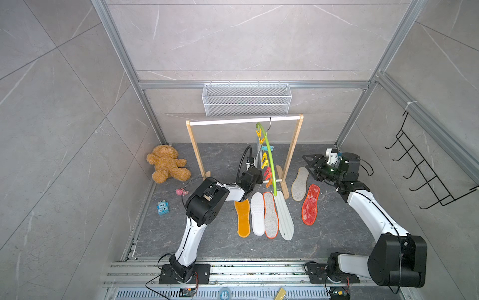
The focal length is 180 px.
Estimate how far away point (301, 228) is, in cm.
87.7
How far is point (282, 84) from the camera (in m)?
0.92
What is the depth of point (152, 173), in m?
0.91
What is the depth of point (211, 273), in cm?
76.2
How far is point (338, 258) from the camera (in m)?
0.65
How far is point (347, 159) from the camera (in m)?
0.64
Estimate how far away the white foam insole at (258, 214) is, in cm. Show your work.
Edge pixels: (258, 192), (258, 236)
Physical size ≈ 22.2 cm
Size in the image = 236 − 192 = 44 px
Depth = focal length × physical size / size in the image = 180 × 22.2 / 44 = 90.8 cm
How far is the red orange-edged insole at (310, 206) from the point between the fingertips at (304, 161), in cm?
27.2
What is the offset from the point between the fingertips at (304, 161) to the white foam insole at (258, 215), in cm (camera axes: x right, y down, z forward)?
-20.2, 27.3, 8.0
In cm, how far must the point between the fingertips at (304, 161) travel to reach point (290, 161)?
7.3
